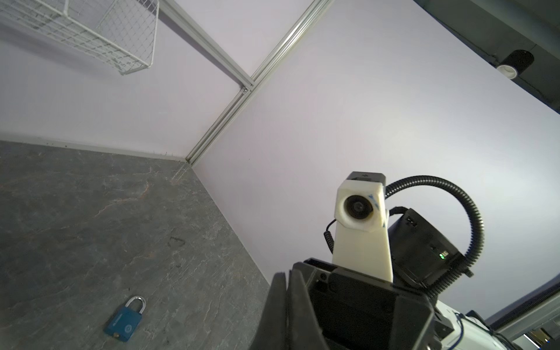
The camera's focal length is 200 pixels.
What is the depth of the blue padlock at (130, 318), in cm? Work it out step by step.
Physical size ≈ 3.7 cm
Edges: (118, 311), (138, 323)
Size in pixels = √((138 − 118)² + (323 − 311)²) = 23 px
Depth = focal length × physical size / size in pixels = 200 × 3.7 / 23 = 32.2 cm
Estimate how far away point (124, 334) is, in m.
0.308
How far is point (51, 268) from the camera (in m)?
0.307
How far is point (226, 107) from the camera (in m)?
0.795
